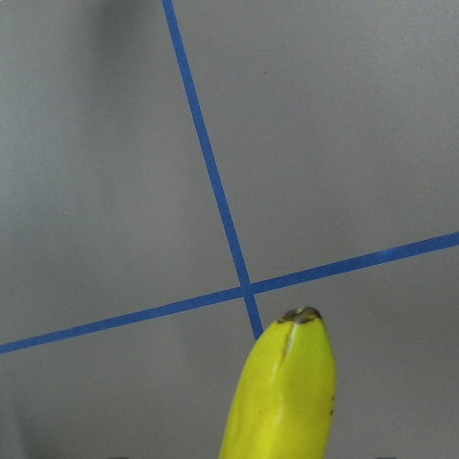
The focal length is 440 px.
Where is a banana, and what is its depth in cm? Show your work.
Position in the image: (280, 416)
Opposite edges: (240, 377), (334, 397)
Span in the image = sqrt((334 - 240)^2 + (397 - 377)^2) = 96 px
Actual span ≈ 3.8 cm
Depth = focal length * actual span / span in the image = 440 * 3.8 / 96 = 17.4 cm
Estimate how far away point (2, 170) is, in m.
0.525
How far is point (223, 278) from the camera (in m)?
0.418
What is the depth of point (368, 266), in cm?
36.9
